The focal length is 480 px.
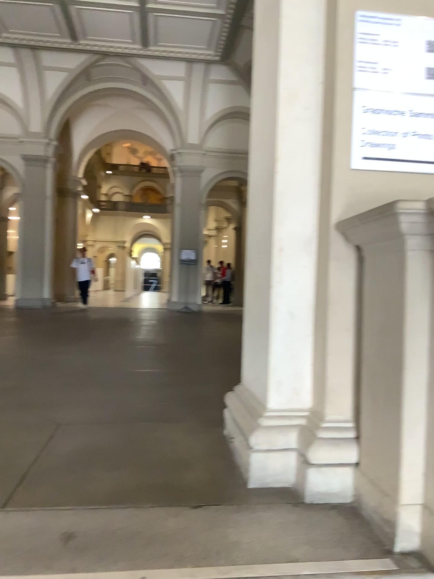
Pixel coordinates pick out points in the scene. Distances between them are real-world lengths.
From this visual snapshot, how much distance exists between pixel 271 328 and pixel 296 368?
196 mm

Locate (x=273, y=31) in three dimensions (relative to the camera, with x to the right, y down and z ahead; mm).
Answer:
(233, -1021, 1963)

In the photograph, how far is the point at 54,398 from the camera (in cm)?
310

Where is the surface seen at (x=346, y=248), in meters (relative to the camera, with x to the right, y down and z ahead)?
(0.50, -0.13, 1.84)

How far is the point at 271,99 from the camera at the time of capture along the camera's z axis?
196 cm

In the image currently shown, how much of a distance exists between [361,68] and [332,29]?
0.81ft

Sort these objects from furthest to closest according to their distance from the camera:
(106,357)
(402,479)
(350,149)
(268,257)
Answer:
(106,357), (268,257), (350,149), (402,479)

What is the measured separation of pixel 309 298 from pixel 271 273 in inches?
7.2

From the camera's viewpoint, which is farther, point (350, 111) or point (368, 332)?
point (350, 111)

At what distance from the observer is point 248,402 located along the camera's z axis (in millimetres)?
2172

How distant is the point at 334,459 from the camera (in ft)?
5.72

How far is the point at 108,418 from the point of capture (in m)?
2.68

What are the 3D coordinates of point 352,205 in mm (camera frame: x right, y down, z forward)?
(524, -297, 1856)

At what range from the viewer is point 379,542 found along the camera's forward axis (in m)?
1.45

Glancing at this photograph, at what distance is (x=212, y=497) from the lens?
1753mm

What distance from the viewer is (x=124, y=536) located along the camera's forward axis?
4.79 ft

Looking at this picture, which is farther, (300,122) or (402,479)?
(300,122)

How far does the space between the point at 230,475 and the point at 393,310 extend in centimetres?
95

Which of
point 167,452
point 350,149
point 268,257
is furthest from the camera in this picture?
point 167,452

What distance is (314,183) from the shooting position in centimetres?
197

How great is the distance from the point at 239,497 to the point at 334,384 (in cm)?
55

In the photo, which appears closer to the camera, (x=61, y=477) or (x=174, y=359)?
(x=61, y=477)

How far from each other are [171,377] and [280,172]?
2370mm
